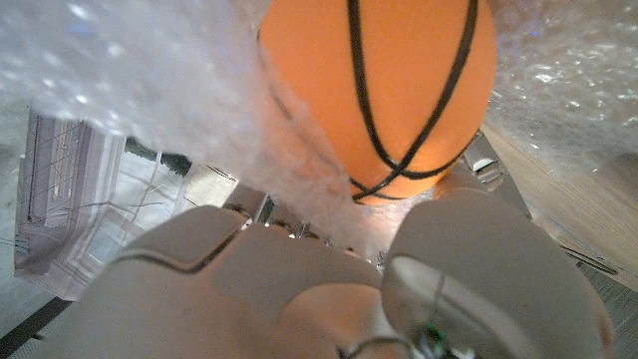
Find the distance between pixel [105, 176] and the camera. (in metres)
0.596m
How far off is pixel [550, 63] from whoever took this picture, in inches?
4.2in
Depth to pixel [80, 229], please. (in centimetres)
63.0cm
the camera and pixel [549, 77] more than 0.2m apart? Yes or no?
no
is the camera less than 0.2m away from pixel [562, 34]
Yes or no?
yes
